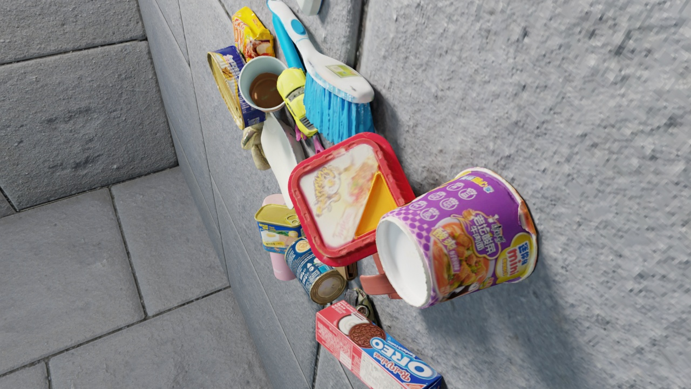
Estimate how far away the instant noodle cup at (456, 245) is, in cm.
42.8
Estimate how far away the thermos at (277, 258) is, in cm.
106.6
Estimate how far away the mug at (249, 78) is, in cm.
77.5
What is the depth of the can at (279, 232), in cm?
97.1
